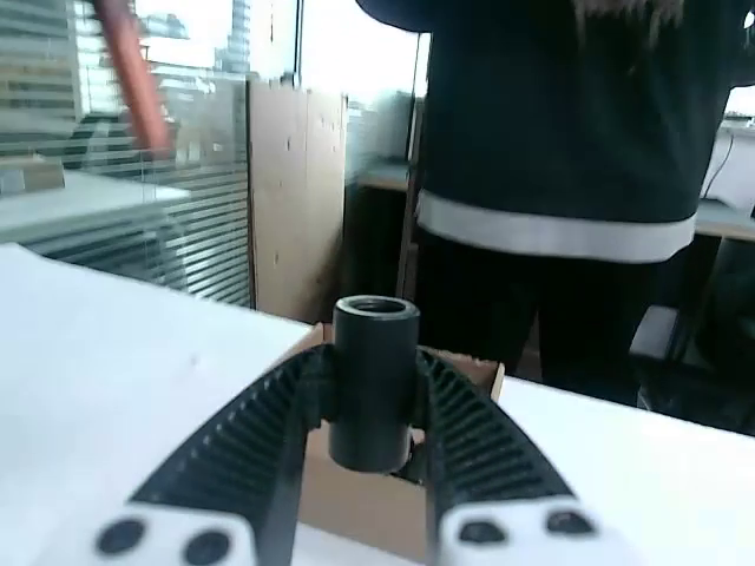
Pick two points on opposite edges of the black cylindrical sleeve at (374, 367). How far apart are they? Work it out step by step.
Real size ≈ 4.5 cm
Endpoints: (372, 472), (377, 296)
Size in the image = √((377 − 372)² + (472 − 296)²) = 176 px
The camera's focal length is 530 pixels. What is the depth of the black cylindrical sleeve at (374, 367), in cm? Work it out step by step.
Distance from the camera = focal length × real size / size in the image = 530 × 4.5 / 176 = 13.6 cm
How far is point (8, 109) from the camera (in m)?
0.76
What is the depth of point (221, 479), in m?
0.09
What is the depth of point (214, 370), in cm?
45.1
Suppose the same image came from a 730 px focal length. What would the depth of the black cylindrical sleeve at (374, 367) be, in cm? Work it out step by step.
Distance from the camera = focal length × real size / size in the image = 730 × 4.5 / 176 = 18.7 cm
